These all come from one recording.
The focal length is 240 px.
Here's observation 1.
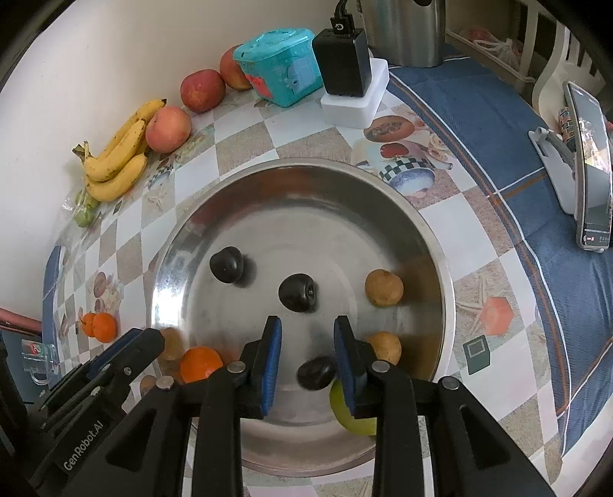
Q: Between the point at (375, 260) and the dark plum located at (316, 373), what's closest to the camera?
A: Pretty sure it's the dark plum located at (316, 373).
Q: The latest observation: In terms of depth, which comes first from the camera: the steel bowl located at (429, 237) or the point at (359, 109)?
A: The steel bowl located at (429, 237).
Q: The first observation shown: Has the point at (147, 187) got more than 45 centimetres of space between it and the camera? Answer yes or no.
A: no
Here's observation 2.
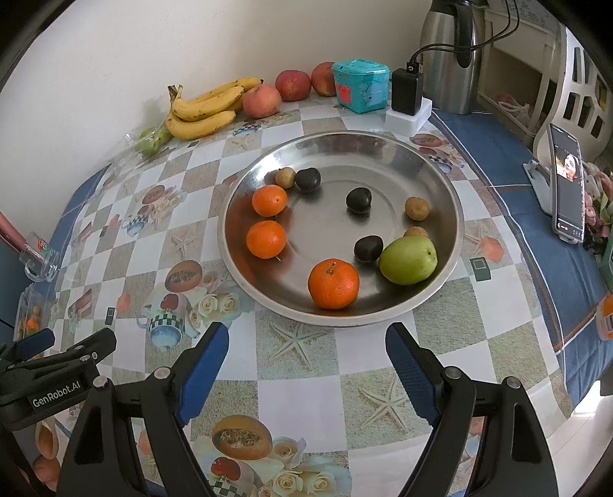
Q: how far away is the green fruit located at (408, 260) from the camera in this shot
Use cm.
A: Looks like 15.7 centimetres.
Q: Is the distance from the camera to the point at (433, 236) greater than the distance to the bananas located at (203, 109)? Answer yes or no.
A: no
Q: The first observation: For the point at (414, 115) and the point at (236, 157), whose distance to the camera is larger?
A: The point at (236, 157), by depth.
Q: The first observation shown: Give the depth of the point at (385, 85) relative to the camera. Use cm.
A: It's about 21.2 centimetres away.
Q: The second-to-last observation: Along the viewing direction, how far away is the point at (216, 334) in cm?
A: Around 18.6 centimetres.
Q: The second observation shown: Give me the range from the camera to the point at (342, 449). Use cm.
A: The camera is 13.3 centimetres from the point at (342, 449).
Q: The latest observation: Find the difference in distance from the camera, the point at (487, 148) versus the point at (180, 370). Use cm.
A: The gap is 19.1 centimetres.
